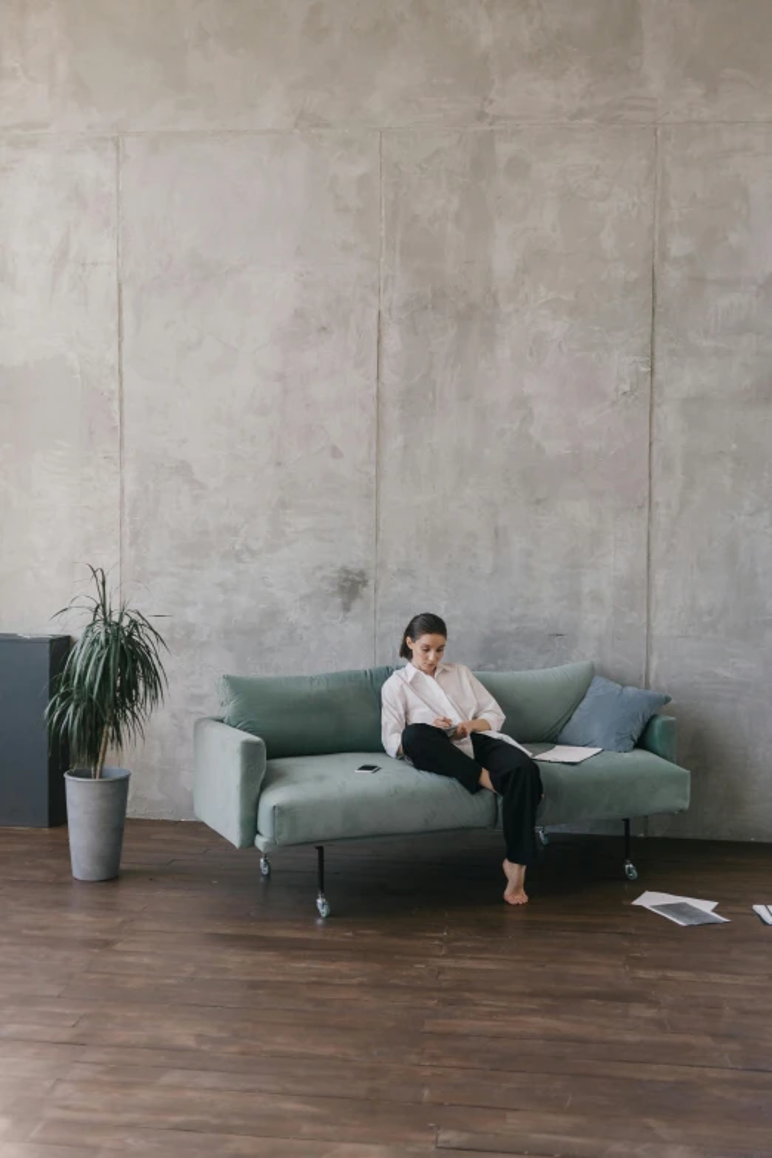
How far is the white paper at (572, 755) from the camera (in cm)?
499.4
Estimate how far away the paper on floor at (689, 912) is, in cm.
446.5
